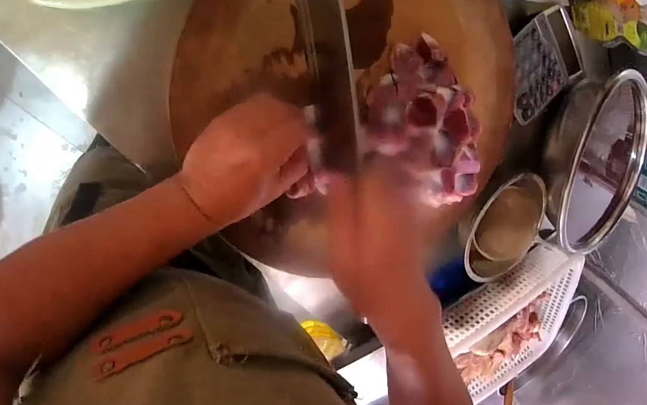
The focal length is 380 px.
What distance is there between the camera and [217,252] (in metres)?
0.341

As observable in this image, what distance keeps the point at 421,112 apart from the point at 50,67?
1.191 ft

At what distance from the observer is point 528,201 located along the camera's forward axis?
0.583 metres

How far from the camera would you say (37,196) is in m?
0.997

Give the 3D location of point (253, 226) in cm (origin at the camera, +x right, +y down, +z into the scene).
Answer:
(-7.1, 2.4, 38.4)

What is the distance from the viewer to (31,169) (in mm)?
940

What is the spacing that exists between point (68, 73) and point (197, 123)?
0.145 metres

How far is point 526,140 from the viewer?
570 millimetres

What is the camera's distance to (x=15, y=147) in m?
0.862

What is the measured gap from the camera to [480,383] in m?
0.729

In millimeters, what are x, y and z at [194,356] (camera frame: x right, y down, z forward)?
(-67, 82, 184)

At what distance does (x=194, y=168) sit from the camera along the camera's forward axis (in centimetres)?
28.4

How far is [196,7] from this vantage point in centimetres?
27.3

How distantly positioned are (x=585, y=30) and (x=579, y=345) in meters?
1.259

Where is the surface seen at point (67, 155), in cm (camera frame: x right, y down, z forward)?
(-76.5, -15.6, 96.2)
